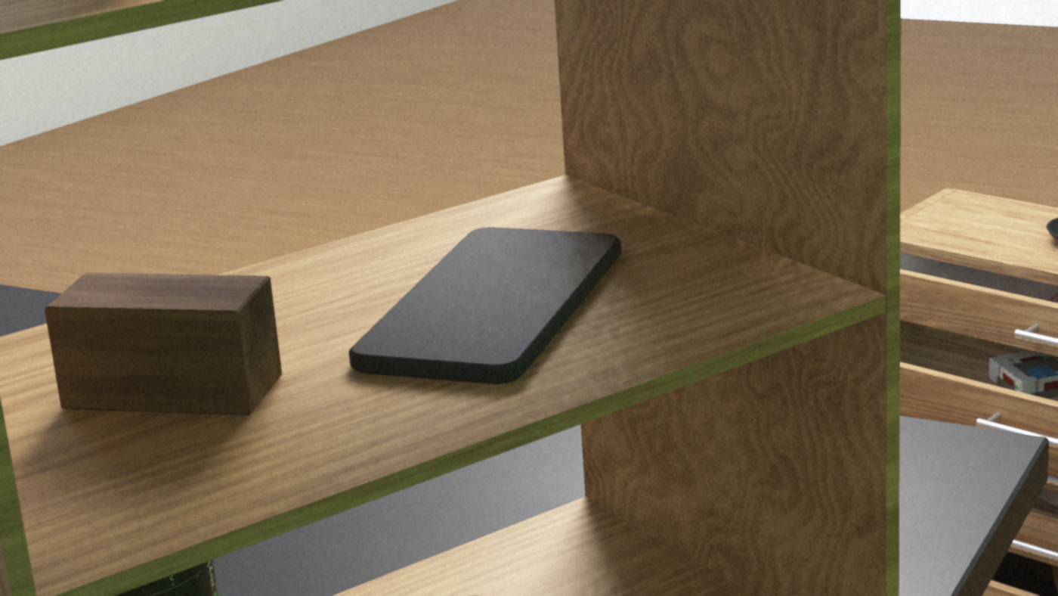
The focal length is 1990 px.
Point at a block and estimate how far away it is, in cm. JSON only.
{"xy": [165, 343], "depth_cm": 75.8}
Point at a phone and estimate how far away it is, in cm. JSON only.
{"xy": [487, 305], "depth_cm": 83.0}
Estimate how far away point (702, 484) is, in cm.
98.3
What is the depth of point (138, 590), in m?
0.835
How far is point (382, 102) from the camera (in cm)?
488.6
